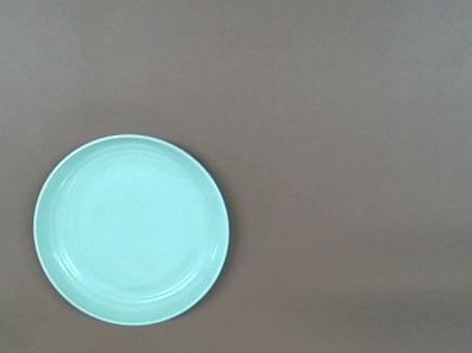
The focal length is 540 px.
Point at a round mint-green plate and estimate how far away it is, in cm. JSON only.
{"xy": [130, 228], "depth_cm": 56.4}
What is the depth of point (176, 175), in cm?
54.9
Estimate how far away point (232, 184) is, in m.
0.560
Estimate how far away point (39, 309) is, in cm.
59.0
